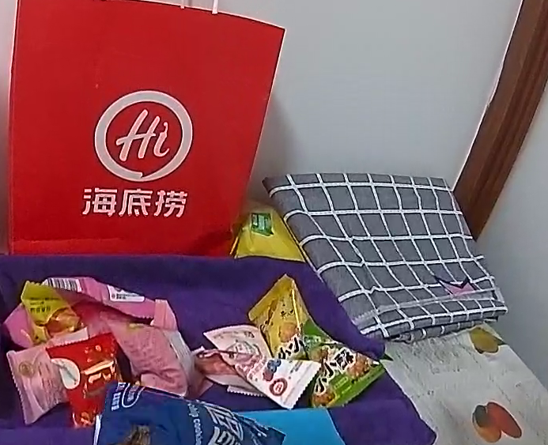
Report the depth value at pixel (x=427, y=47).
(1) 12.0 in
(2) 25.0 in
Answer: (2)
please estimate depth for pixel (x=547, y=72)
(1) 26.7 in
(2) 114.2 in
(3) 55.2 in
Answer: (1)
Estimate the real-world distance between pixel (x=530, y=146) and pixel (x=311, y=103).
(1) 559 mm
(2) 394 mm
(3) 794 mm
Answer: (2)
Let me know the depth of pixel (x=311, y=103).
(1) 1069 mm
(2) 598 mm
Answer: (2)
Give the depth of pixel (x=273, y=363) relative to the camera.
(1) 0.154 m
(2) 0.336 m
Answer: (2)
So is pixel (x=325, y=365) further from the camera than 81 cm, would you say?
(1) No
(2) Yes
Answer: (1)
